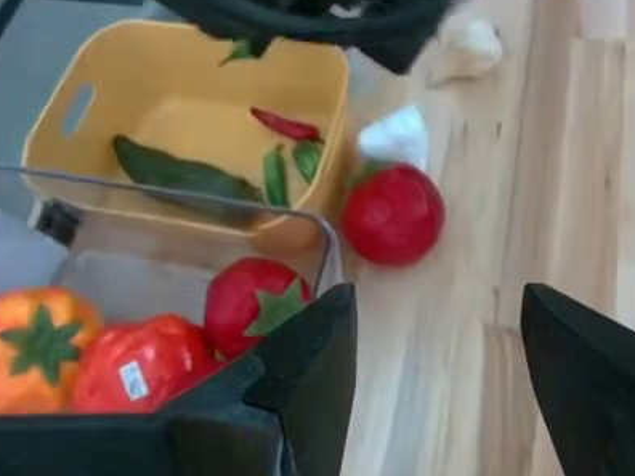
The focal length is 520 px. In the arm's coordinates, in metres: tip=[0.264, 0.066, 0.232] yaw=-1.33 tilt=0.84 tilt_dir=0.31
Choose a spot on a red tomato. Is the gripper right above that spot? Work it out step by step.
Red tomato: at (392, 223)
Going straight down, the gripper lands at: (438, 432)
Gap right in the picture ~ -0.024 m
Gap up in the picture ~ 0.114 m
Picture right, in the arm's axes = (cos(yaw), sin(yaw)) = (cos(-1.33), sin(-1.33)) = (0.238, -0.971)
Picture up, in the arm's axes = (-sin(yaw), cos(yaw)) = (0.971, 0.238)
Move = gap right * picture right + gap up * picture up = -0.024 * (0.238, -0.971) + 0.114 * (0.971, 0.238) = (0.105, 0.050) m
Target = tip + move = (0.264, 0.066) + (0.105, 0.050) = (0.369, 0.116) m
Distance to move = sqrt(0.105**2 + 0.050**2) = 0.116 m
Lined up (within 0.02 m)? 0.116 >= 0.02, so no
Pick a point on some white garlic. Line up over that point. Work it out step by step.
White garlic: at (470, 55)
Going straight down, the gripper lands at: (438, 432)
Gap right in the picture ~ 0.037 m
Gap up in the picture ~ 0.273 m
Picture right, in the arm's axes = (cos(yaw), sin(yaw)) = (cos(-1.33), sin(-1.33)) = (0.238, -0.971)
Picture up, in the arm's axes = (-sin(yaw), cos(yaw)) = (0.971, 0.238)
Move = gap right * picture right + gap up * picture up = 0.037 * (0.238, -0.971) + 0.273 * (0.971, 0.238) = (0.274, 0.029) m
Target = tip + move = (0.264, 0.066) + (0.274, 0.029) = (0.538, 0.095) m
Distance to move = sqrt(0.274**2 + 0.029**2) = 0.276 m
Lined up before moving (within 0.02 m)? 0.276 >= 0.02, so no
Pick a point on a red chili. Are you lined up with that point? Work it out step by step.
Red chili: at (299, 132)
Going straight down, the gripper lands at: (438, 432)
Gap right in the picture ~ -0.101 m
Gap up in the picture ~ 0.221 m
Picture right, in the arm's axes = (cos(yaw), sin(yaw)) = (cos(-1.33), sin(-1.33)) = (0.238, -0.971)
Picture up, in the arm's axes = (-sin(yaw), cos(yaw)) = (0.971, 0.238)
Move = gap right * picture right + gap up * picture up = -0.101 * (0.238, -0.971) + 0.221 * (0.971, 0.238) = (0.191, 0.151) m
Target = tip + move = (0.264, 0.066) + (0.191, 0.151) = (0.455, 0.217) m
Distance to move = sqrt(0.191**2 + 0.151**2) = 0.243 m
Lined up (within 0.02 m)? 0.243 >= 0.02, so no
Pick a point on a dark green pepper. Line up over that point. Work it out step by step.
Dark green pepper: at (156, 169)
Going straight down, the gripper lands at: (438, 432)
Gap right in the picture ~ -0.202 m
Gap up in the picture ~ 0.180 m
Picture right, in the arm's axes = (cos(yaw), sin(yaw)) = (cos(-1.33), sin(-1.33)) = (0.238, -0.971)
Picture up, in the arm's axes = (-sin(yaw), cos(yaw)) = (0.971, 0.238)
Move = gap right * picture right + gap up * picture up = -0.202 * (0.238, -0.971) + 0.180 * (0.971, 0.238) = (0.127, 0.239) m
Target = tip + move = (0.264, 0.066) + (0.127, 0.239) = (0.391, 0.305) m
Distance to move = sqrt(0.127**2 + 0.239**2) = 0.271 m
Lined up before moving (within 0.02 m)? 0.271 >= 0.02, so no
